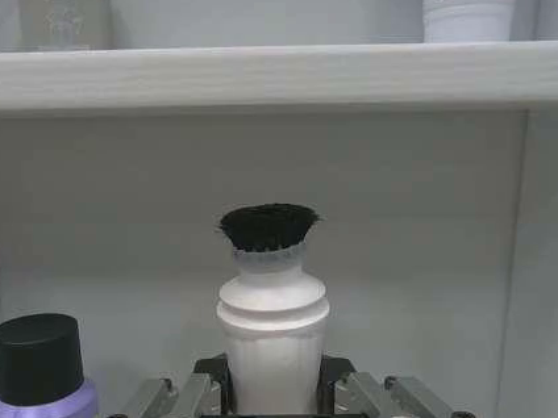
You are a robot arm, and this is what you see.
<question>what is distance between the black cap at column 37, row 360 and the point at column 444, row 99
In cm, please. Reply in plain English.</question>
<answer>Looks like 17 cm.</answer>
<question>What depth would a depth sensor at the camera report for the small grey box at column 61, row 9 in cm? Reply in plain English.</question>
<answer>It's roughly 21 cm from the lens.</answer>
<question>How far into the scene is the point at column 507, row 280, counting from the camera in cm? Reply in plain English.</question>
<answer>Roughly 27 cm.</answer>
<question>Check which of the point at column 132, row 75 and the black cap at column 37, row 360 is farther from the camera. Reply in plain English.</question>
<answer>The black cap at column 37, row 360, by depth.</answer>
